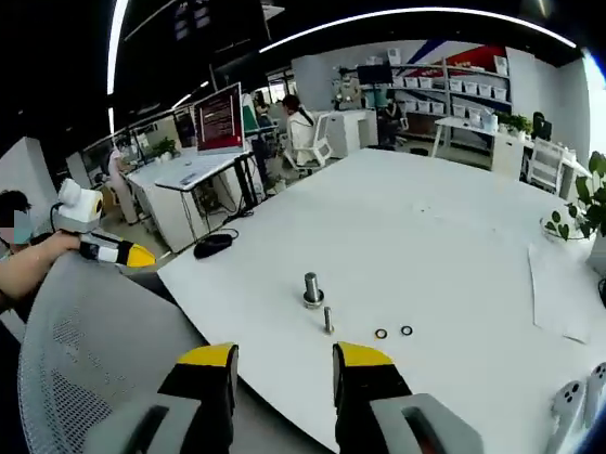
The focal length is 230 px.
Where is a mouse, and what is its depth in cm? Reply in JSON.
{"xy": [216, 243], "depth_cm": 59.6}
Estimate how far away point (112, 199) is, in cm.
433.1
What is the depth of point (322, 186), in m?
0.81
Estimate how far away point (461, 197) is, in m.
0.55
